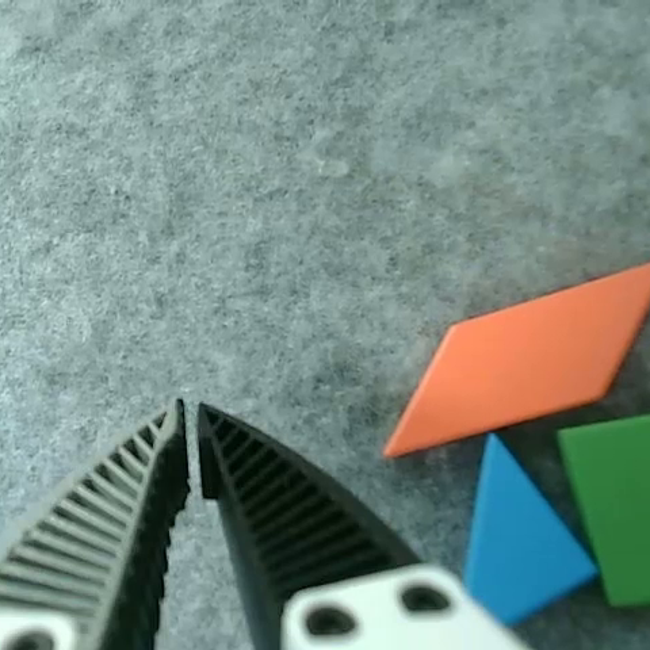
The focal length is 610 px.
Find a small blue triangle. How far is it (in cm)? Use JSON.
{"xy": [517, 535], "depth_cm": 12.4}
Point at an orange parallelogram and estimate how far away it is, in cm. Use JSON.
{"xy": [538, 355], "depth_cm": 13.2}
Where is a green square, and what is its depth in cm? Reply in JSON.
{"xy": [630, 500], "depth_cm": 12.4}
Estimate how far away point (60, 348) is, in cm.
18.6
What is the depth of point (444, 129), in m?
0.165
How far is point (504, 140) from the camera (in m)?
0.160
